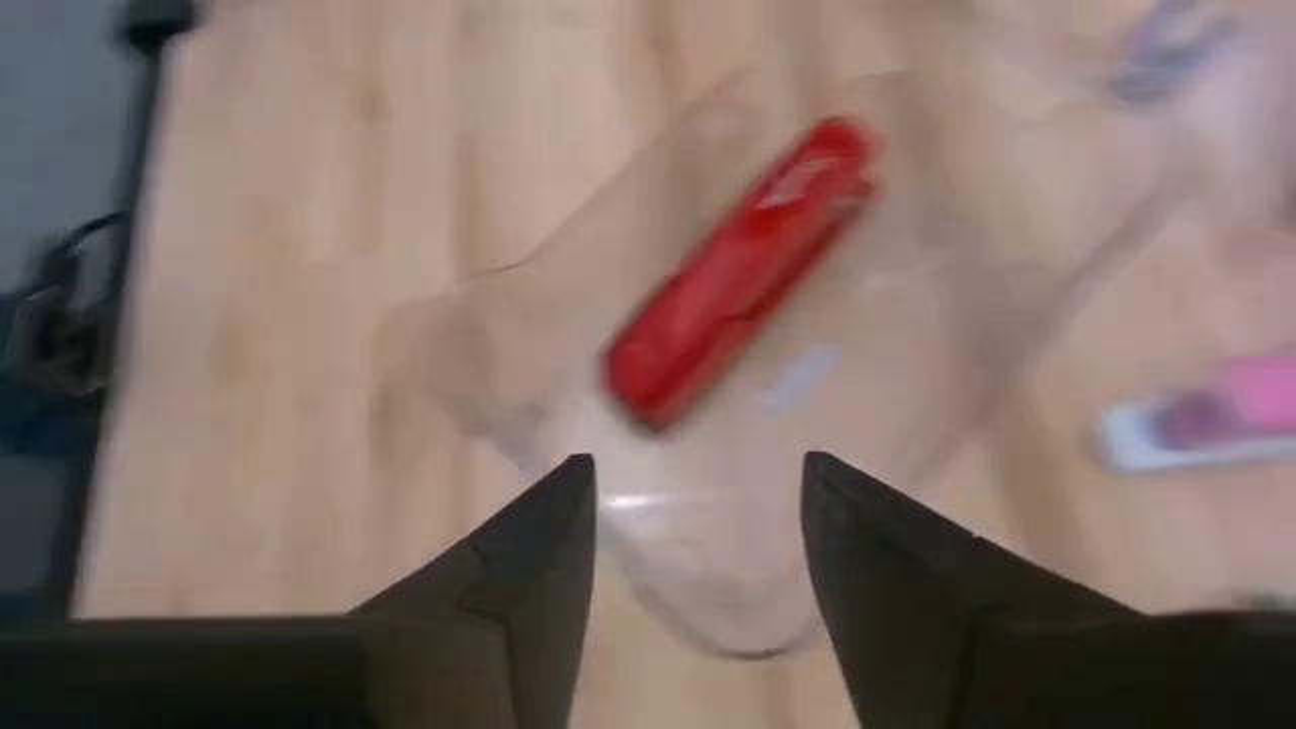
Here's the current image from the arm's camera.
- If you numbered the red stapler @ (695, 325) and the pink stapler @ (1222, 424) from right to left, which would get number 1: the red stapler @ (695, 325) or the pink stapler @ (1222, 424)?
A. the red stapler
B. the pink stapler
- B
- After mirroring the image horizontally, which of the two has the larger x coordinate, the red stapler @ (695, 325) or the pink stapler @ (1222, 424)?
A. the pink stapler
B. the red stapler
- B
